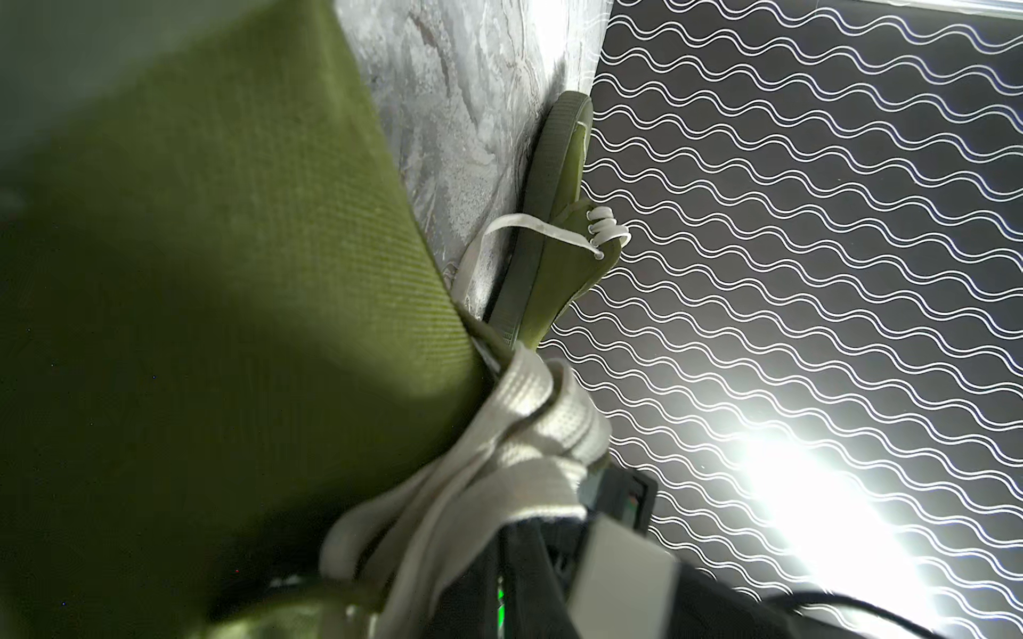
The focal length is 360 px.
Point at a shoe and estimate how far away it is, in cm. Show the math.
Location: (566, 251)
Edge pixels: (523, 204), (616, 260)
Size in pixels = √((616 − 523)² + (260 − 204)²) = 109 px
True size ≈ 9.2 cm
Depth = focal length × true size / size in pixels = 360 × 9.2 / 109 = 30.4 cm
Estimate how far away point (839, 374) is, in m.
0.582
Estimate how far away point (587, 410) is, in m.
0.107
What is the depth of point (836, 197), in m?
0.546
